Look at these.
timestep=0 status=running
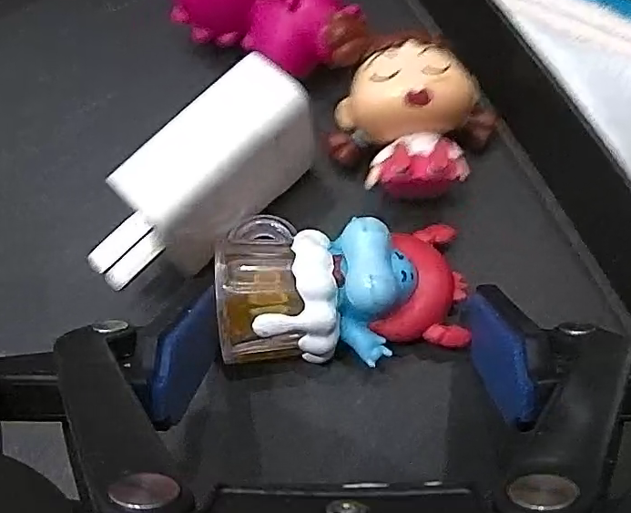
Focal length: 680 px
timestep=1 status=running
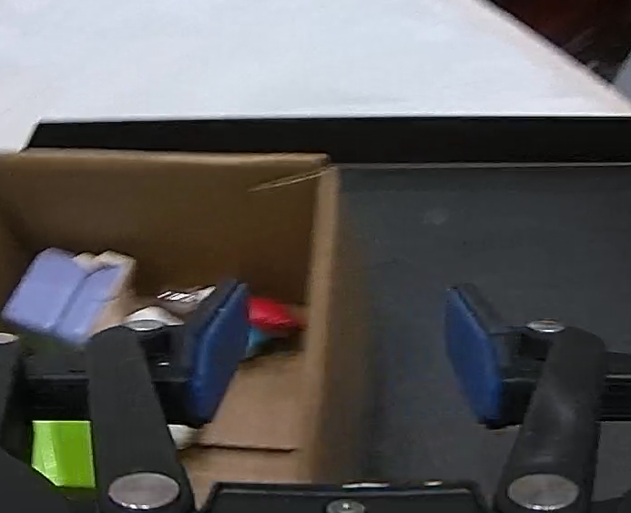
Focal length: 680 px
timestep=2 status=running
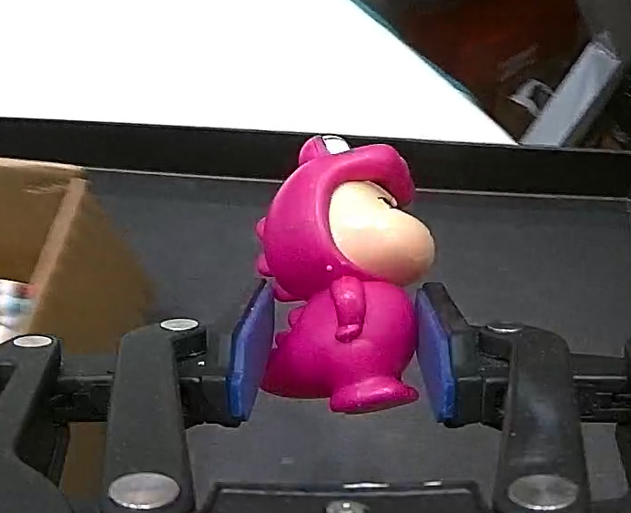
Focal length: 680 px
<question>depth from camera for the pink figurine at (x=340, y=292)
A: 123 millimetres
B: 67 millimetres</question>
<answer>A</answer>
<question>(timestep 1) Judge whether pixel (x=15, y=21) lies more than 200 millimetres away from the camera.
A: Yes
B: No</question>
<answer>A</answer>
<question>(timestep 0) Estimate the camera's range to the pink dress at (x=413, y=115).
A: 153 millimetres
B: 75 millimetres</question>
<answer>A</answer>
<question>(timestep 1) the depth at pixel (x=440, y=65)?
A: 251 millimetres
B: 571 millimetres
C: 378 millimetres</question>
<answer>C</answer>
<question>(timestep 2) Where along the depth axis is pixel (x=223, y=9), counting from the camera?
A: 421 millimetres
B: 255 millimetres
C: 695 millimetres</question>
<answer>A</answer>
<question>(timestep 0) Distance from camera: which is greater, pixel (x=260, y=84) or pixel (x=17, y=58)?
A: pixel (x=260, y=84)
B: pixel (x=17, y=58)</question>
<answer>B</answer>
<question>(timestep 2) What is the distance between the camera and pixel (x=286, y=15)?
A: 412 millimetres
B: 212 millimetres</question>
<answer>A</answer>
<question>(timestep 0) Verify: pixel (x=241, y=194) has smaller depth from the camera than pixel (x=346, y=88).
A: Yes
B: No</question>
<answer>A</answer>
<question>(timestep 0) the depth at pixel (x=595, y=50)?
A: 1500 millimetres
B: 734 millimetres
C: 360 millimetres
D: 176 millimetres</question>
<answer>D</answer>
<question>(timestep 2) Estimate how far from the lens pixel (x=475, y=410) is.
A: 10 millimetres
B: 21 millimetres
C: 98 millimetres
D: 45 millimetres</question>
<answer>C</answer>
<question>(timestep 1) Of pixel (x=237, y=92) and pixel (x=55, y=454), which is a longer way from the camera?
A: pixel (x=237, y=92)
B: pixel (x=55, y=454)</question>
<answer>A</answer>
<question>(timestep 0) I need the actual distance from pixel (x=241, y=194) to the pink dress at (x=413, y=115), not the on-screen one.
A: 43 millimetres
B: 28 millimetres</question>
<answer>A</answer>
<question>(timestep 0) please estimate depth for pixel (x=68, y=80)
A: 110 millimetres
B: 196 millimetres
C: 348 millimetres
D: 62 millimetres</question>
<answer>B</answer>
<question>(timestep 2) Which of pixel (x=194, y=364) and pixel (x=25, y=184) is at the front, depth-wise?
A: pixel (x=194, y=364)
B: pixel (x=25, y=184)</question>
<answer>A</answer>
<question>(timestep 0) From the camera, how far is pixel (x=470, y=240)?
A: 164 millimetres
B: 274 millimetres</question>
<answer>A</answer>
